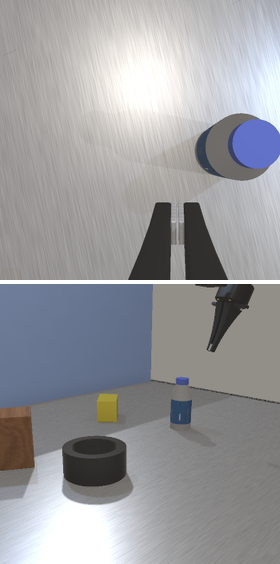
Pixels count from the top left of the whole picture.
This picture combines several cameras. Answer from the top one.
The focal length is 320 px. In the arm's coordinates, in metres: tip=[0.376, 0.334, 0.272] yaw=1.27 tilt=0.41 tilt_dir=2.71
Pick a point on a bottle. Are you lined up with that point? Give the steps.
Bottle: pixel (238, 147)
Going straight down, the gripper lands at: (165, 183)
Offset right in the image ≈ 0.041 m
Offset up in the image ≈ 0.029 m
Image right, in the arm's axes = (cos(yaw), sin(yaw)) = (cos(1.27), sin(1.27)) = (0.296, 0.955)
Image up, in the arm's axes = (-sin(yaw), cos(yaw)) = (-0.955, 0.296)
Move = offset right × image right + offset up × image up = 0.041 × (0.296, 0.955) + 0.029 × (-0.955, 0.296) = (-0.016, 0.048) m
New position = tip + move = (0.376, 0.334) + (-0.016, 0.048) = (0.360, 0.382) m
Length of the move = √((-0.016)² + 0.048²) = 0.051 m
Lined up (within 0.02 m)? 0.051 ≥ 0.02, so no
